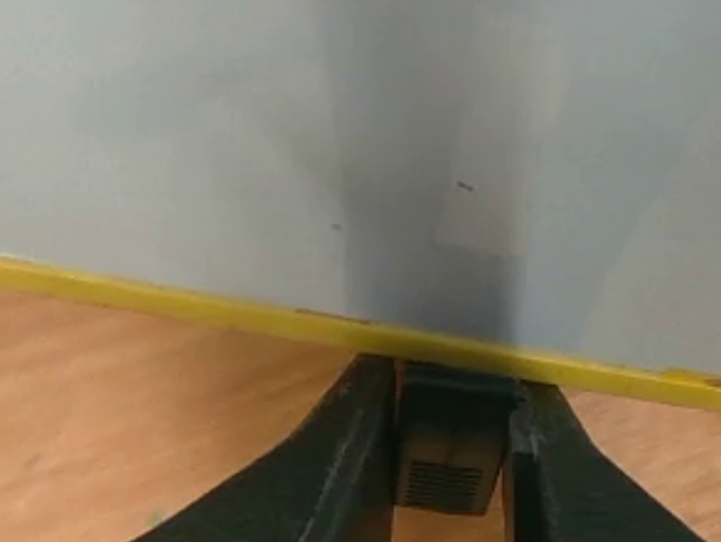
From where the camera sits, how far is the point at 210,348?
6.06 inches

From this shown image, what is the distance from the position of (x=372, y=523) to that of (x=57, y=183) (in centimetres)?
6.7

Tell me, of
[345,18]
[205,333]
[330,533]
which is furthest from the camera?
[205,333]

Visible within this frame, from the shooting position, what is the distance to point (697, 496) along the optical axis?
0.16 meters

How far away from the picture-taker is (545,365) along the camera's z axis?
159 mm

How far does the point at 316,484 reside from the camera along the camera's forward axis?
9.9 cm

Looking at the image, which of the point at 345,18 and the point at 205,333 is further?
the point at 205,333

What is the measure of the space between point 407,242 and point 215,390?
3.4 cm

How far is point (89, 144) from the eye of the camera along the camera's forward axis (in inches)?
5.76

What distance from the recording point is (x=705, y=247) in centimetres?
14.8

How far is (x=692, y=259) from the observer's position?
0.490 feet

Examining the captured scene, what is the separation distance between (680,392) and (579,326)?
0.02 meters

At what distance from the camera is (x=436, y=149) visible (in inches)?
5.60

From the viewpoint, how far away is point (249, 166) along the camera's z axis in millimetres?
146

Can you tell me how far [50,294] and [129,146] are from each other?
0.079ft

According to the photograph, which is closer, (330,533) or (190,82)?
(330,533)

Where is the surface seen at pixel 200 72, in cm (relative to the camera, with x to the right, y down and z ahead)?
(-2.0, -2.6, 14.0)

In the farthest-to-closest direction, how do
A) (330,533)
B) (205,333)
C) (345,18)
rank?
1. (205,333)
2. (345,18)
3. (330,533)

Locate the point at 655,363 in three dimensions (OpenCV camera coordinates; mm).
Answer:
(45, 14, 157)

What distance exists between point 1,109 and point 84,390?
4.0cm

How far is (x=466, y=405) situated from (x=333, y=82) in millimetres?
47

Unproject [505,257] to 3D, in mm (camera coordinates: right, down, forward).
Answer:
(21, -2, 151)
